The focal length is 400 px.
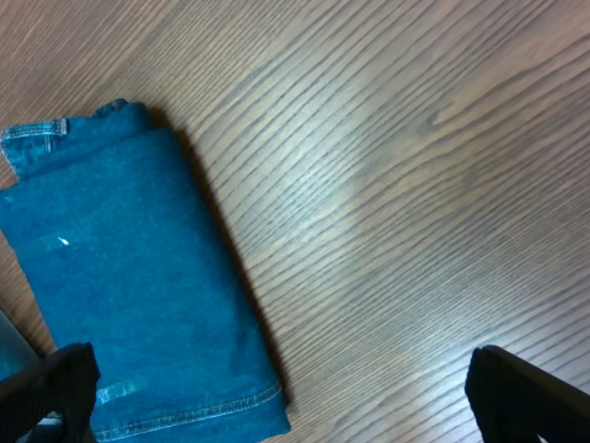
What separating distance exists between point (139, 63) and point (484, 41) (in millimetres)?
277

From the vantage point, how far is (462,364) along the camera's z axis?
0.338 metres

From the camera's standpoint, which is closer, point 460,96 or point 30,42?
point 460,96

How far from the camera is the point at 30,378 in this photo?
2.79 inches

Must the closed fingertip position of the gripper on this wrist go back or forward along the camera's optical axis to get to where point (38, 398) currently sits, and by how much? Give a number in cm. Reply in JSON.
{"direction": "back", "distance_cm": 2.3}

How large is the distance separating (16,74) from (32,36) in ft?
0.130

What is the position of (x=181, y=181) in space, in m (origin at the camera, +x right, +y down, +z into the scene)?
(-0.090, -0.032, 0.314)

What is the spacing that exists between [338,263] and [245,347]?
0.106 m

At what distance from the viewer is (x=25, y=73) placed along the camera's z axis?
36.3 centimetres

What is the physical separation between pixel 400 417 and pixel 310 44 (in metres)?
0.327

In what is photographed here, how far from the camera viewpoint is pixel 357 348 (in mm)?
353

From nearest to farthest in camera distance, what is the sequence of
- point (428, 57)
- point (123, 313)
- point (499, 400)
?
point (499, 400) < point (428, 57) < point (123, 313)

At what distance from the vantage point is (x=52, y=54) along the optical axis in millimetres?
355

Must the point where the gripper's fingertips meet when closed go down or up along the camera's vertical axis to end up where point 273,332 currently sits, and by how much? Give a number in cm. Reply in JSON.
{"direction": "down", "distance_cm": 6.7}

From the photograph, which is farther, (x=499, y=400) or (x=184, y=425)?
(x=184, y=425)

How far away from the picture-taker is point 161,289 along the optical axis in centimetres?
32.3

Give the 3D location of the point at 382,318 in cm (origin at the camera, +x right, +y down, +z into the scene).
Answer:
(7.5, 8.2, 34.3)

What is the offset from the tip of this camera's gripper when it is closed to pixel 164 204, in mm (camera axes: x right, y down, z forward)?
(-98, -47, 212)

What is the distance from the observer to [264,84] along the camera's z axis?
324mm

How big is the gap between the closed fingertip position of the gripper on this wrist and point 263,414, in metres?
0.277

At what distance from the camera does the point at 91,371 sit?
93mm

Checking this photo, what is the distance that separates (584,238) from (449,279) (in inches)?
3.95

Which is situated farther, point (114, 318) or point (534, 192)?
point (114, 318)

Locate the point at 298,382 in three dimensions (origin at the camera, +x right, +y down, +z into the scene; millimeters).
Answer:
(3, 149, 371)

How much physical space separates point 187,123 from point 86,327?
198 mm

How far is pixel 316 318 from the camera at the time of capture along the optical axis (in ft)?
1.164

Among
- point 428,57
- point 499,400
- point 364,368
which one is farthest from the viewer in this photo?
point 364,368
